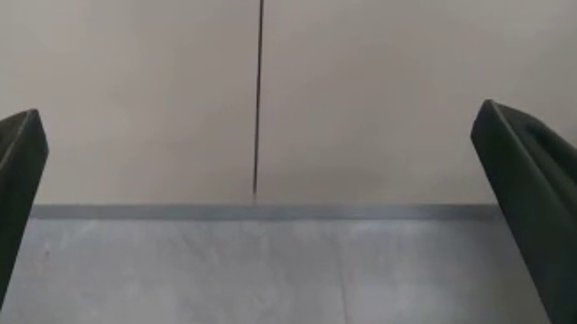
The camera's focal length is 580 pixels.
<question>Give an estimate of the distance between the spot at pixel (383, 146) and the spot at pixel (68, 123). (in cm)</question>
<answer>Around 34.6 centimetres.</answer>
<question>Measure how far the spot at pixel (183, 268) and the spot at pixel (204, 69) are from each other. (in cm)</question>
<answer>Around 32.2 centimetres.</answer>
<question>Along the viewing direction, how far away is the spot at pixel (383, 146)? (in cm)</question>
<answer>Around 66.5 centimetres.</answer>
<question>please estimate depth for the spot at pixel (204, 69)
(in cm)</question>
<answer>Around 54.9 centimetres.</answer>
